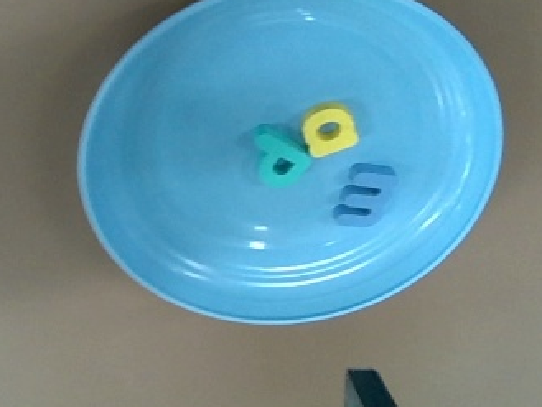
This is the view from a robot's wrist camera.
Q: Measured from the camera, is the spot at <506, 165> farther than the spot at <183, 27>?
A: yes
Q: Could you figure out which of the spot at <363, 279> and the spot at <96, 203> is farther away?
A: the spot at <363, 279>
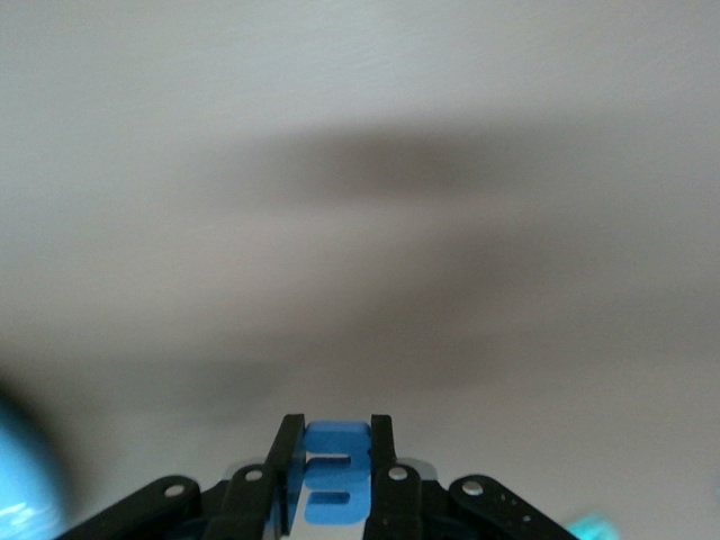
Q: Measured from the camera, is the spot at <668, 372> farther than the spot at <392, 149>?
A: yes
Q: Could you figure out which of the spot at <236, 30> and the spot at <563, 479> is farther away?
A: the spot at <563, 479>
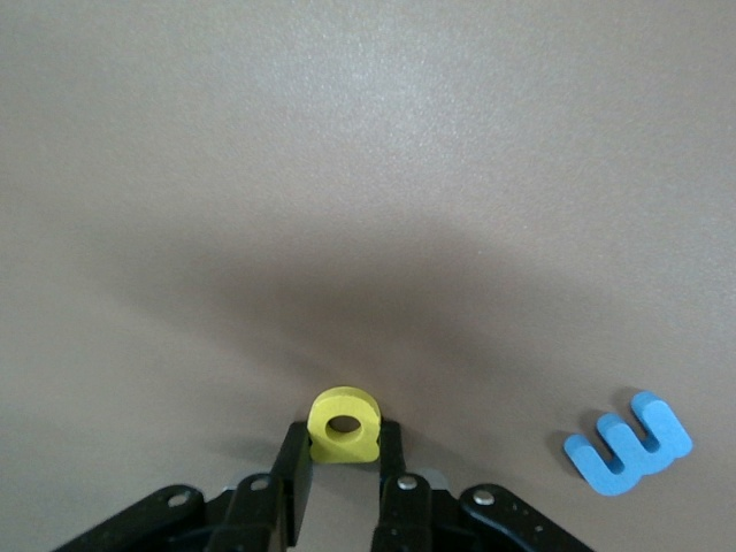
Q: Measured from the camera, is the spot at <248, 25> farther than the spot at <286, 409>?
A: no
